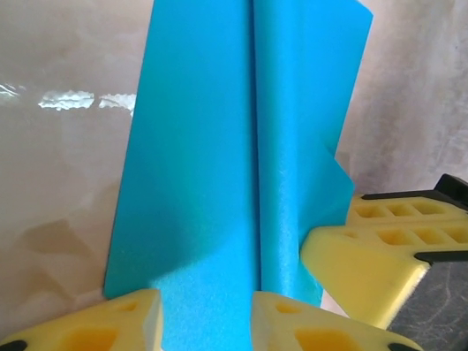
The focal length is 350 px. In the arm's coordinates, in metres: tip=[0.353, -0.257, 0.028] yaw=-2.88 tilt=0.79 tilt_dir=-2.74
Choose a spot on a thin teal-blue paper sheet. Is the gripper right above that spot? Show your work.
Thin teal-blue paper sheet: at (254, 49)
Spot straight below the gripper: (180, 288)
Gap right in the image: about 0.029 m
Gap up in the image: about 0.065 m
Image right, in the arm's axes = (cos(yaw), sin(yaw)) = (cos(-2.88), sin(-2.88)) = (-0.966, -0.259)
Image up, in the arm's axes = (-sin(yaw), cos(yaw)) = (0.259, -0.966)
Move = gap right * image right + gap up * image up = 0.029 * (-0.966, -0.259) + 0.065 * (0.259, -0.966) = (-0.011, -0.070) m
Goal = tip + move = (0.353, -0.257) + (-0.011, -0.070) = (0.342, -0.327) m
Distance to move = sqrt((-0.011)^2 + (-0.070)^2) = 0.071 m
Lined up (within 0.02 m)? 0.071 >= 0.02, so no
